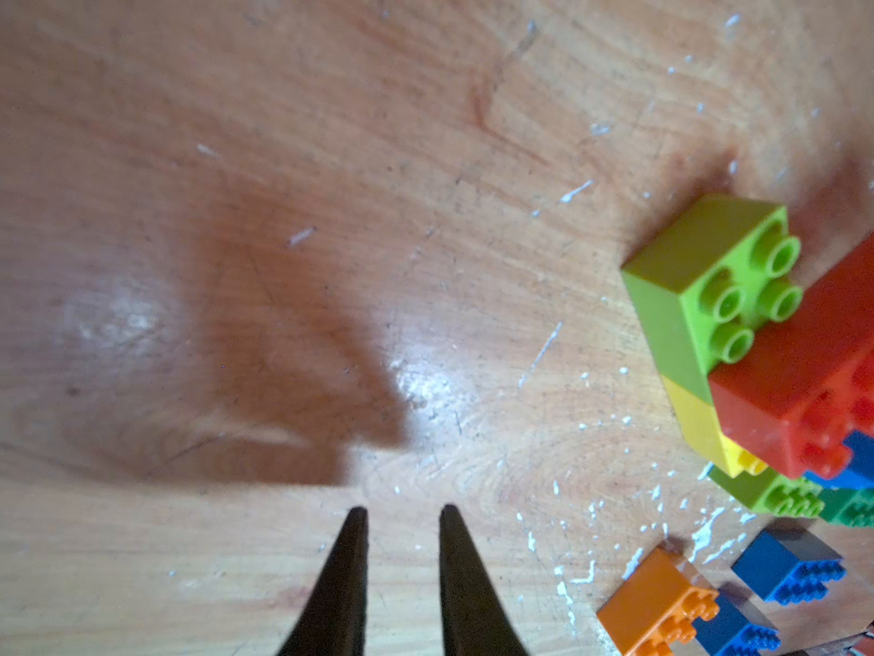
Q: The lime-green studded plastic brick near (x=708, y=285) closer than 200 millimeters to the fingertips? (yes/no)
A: yes
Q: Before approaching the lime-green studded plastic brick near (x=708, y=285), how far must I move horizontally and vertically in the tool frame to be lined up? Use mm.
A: right by 76, up by 54
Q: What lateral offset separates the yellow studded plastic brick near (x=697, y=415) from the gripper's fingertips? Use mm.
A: right by 103
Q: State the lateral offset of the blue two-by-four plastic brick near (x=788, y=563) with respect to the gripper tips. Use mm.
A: right by 218
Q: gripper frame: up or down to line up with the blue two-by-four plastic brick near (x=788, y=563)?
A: down
